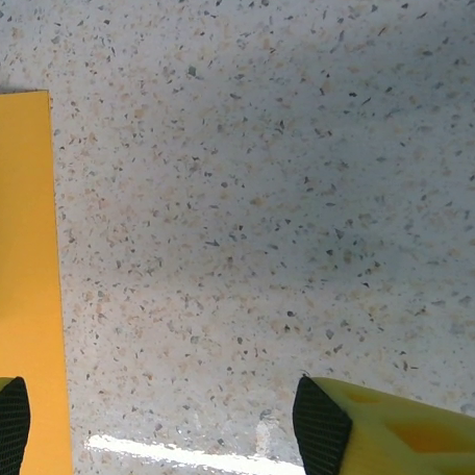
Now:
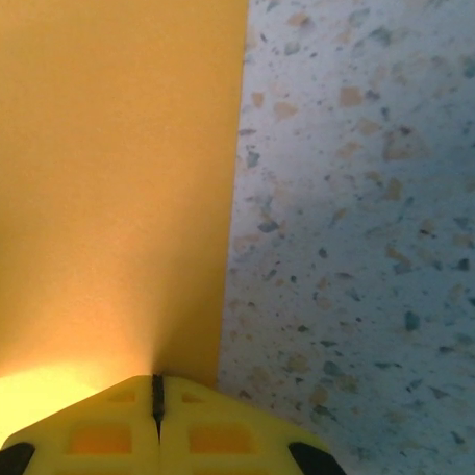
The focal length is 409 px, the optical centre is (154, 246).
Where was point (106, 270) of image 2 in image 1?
[12, 273]
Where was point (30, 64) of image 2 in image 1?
out of view
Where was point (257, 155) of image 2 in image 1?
[65, 215]
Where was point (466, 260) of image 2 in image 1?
[127, 237]
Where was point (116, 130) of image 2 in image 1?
[15, 212]
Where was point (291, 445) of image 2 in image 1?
on the gripper
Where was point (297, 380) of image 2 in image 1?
[90, 304]
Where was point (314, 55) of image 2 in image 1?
[76, 180]
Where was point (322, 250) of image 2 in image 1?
[89, 245]
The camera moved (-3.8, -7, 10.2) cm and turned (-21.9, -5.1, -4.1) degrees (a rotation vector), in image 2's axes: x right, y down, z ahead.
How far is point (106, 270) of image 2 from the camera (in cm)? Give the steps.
Same point in image 1: (12, 273)
Lens distortion: small
Without the rotation = (12, 273) rotated by (21.9, 5.1, 4.1) degrees = (50, 104)
Parallax in y = 104 - 270 = -166 px
Pixels from centre = 104 - 246 = -142 px
Depth = (focal length * move down - pixels from centre * move ahead) / parallax = (409 * (-7) - (-142) * 10.2) / (-166) = (-2863 - (-1448.4)) / (-166) = -1414.6 / (-166) = 8.5 cm
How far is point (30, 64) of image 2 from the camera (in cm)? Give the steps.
Same point in image 1: out of view, so can't triangulate
Depth by eye ≈ 7.7 cm
